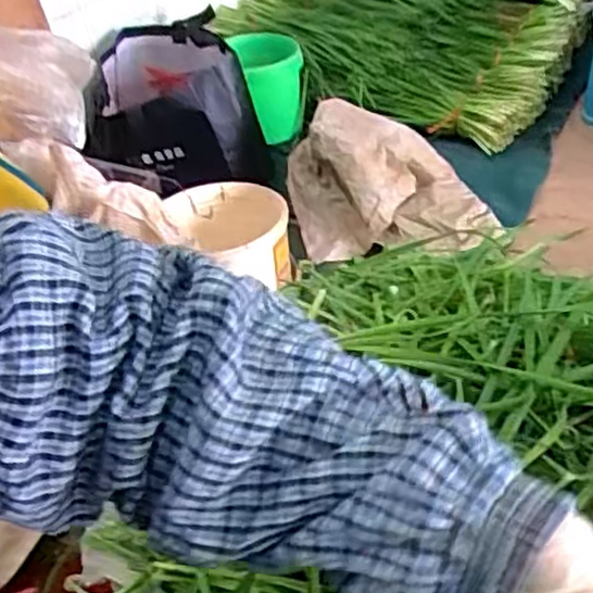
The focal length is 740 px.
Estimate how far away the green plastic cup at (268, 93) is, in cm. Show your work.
Edge pixels: (249, 33), (291, 141)
Real size ≈ 22.7 cm
Size in pixels = sqrt((291 - 249)^2 + (141 - 33)^2) = 116 px
Distance from the camera = focal length * real size / size in pixels = 740 * 22.7 / 116 = 144.8 cm
